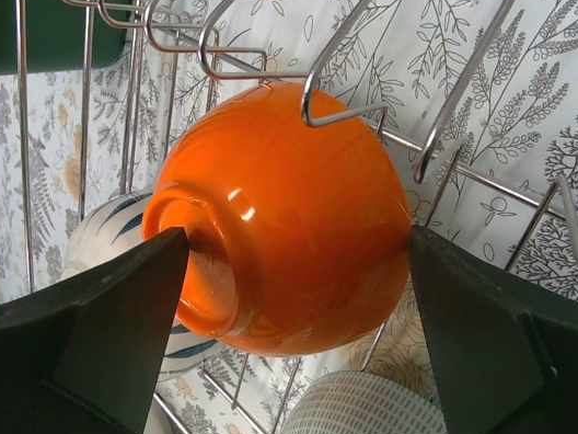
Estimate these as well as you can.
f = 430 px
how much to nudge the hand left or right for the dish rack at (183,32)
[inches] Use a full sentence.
With respect to the gripper tips, the lateral displacement of the dish rack at (183,32) is 2.8in to the left.
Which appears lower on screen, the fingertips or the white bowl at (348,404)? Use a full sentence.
In the image, the white bowl at (348,404) appears lower than the fingertips.
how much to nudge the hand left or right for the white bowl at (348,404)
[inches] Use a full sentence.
With respect to the gripper tips, the lateral displacement of the white bowl at (348,404) is 0.8in to the right.
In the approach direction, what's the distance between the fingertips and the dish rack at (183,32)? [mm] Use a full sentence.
The forward offset of the dish rack at (183,32) from the gripper's fingertips along the tool axis is 151mm.
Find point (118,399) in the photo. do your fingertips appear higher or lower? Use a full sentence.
The fingertips are higher in the photo.
